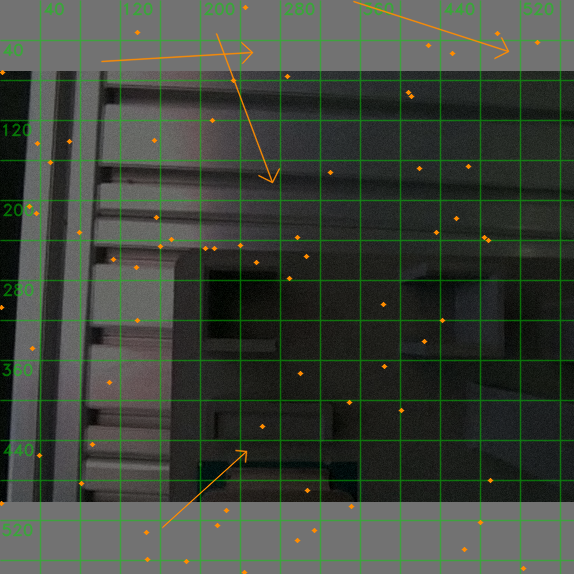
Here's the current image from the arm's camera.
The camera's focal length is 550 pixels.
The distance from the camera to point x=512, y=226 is 284 mm.
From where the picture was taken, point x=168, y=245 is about 271 mm away.
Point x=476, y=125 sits 286 mm from the camera.
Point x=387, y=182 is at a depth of 282 mm.
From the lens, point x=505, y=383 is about 270 mm away.
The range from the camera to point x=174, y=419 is 255 mm.
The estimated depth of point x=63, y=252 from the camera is 270 mm.
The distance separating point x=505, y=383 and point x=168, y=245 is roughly 176 mm.
